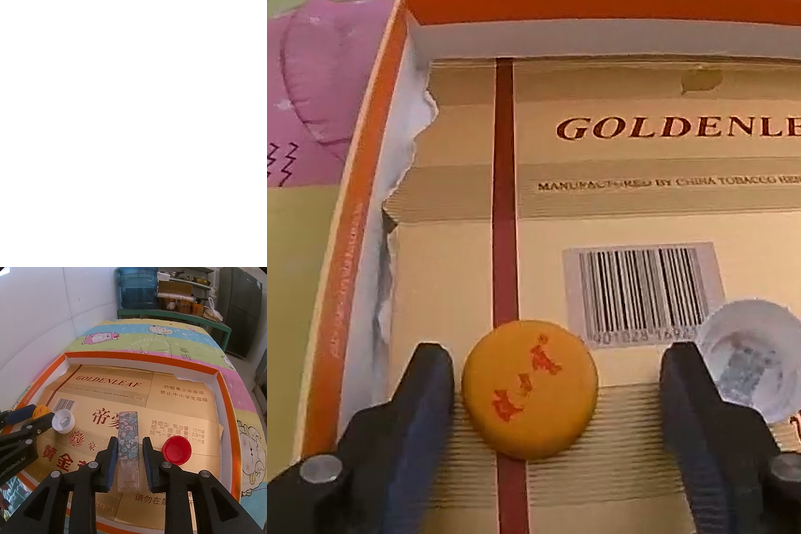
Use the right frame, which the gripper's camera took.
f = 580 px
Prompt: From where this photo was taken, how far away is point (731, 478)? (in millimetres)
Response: About 80 mm.

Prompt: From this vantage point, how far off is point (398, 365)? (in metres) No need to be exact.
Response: About 0.13 m.

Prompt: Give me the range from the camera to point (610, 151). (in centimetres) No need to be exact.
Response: About 18 cm.

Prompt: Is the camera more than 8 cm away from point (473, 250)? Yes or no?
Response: Yes.

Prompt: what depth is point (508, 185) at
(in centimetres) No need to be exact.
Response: About 17 cm.

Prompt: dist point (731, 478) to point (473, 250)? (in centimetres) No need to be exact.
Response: About 9 cm.

